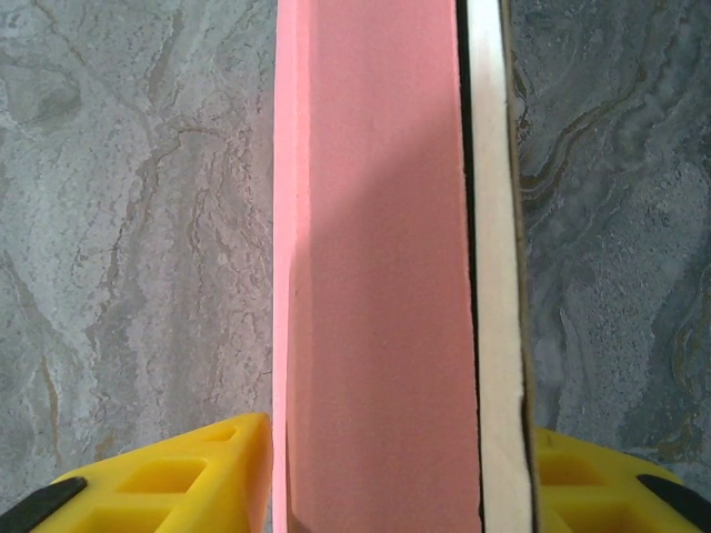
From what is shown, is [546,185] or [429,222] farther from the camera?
[546,185]

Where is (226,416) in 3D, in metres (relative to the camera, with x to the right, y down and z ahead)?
(-0.056, 0.064, 0.184)

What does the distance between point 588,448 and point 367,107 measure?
6.7 centimetres

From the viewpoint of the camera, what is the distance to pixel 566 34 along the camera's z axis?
0.242 m

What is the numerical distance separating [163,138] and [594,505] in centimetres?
19.9

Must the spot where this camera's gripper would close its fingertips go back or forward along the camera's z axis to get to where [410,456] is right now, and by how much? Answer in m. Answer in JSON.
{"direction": "back", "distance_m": 0.029}

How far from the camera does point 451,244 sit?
0.067 meters

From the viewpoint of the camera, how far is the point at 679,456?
0.226 m

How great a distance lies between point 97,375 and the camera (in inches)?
6.92

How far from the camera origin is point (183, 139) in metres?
0.193

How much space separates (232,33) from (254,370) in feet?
0.513

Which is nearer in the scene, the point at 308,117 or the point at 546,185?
the point at 308,117

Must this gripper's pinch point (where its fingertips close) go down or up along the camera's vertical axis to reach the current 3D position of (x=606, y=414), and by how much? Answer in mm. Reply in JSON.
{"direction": "down", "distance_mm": 40}

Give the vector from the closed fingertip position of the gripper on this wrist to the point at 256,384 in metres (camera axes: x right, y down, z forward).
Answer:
(-0.045, 0.016, 0.095)

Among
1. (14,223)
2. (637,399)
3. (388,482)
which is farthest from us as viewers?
(637,399)

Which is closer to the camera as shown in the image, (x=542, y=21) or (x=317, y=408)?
(x=317, y=408)

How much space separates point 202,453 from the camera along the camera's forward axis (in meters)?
0.072

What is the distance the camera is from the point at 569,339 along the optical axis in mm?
221

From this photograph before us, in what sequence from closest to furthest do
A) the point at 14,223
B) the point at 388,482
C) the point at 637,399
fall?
the point at 388,482 → the point at 14,223 → the point at 637,399

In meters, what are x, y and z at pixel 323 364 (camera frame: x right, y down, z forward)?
(-0.005, 0.015, 0.067)

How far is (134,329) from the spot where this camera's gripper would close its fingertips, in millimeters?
129

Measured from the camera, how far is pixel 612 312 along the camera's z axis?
22.8cm

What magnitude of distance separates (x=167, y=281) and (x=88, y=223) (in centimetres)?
4.0

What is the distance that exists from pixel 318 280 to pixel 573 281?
0.197 m

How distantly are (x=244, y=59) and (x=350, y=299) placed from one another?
0.583 ft

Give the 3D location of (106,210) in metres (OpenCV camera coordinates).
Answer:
(-0.107, -0.024, 0.183)

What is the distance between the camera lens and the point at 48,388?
17.2 cm
